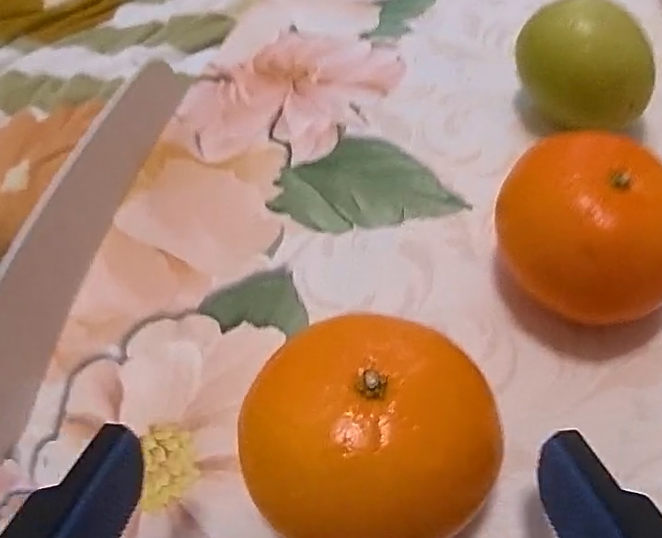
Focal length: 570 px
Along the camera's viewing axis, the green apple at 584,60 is eighteen centimetres out.
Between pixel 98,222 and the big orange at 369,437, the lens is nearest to the big orange at 369,437.
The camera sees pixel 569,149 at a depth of fourteen centimetres.
